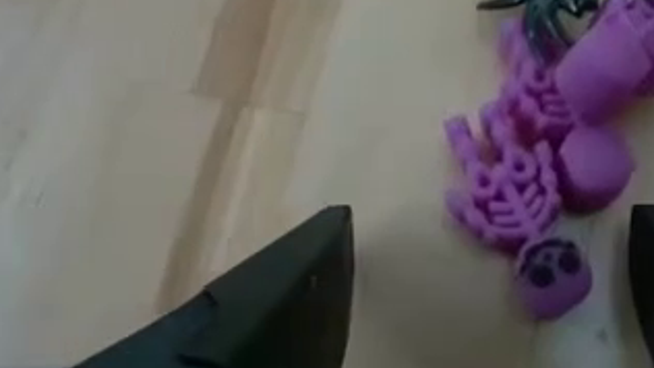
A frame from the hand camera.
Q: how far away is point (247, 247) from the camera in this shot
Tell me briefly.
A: Measured from the camera, point (247, 247) is 118 millimetres away.
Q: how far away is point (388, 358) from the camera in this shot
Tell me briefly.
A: Measured from the camera, point (388, 358) is 108 millimetres away.
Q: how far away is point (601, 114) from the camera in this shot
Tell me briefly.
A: Measured from the camera, point (601, 114) is 99 millimetres away.
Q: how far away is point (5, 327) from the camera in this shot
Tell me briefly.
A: Measured from the camera, point (5, 327) is 122 millimetres away.
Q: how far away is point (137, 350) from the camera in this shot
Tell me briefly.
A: Measured from the camera, point (137, 350) is 67 millimetres away.
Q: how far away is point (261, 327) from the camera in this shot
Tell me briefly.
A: Measured from the camera, point (261, 327) is 70 millimetres away.
